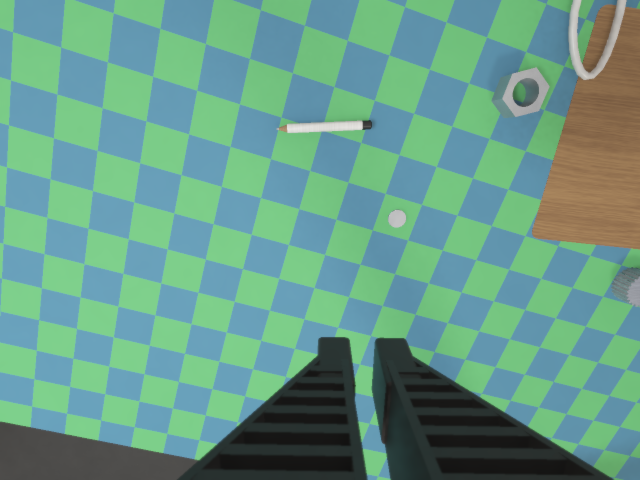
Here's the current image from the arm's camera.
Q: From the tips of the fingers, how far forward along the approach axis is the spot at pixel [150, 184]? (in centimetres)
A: That'd be 27.8 centimeters.
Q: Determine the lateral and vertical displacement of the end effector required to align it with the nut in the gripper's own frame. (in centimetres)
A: Roughly 19.1 centimeters right and 8.8 centimeters up.
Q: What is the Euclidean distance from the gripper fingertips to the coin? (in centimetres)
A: I'd put it at 29.6 centimeters.
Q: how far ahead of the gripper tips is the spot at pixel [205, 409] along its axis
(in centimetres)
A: Roughly 27.6 centimeters ahead of the tips.
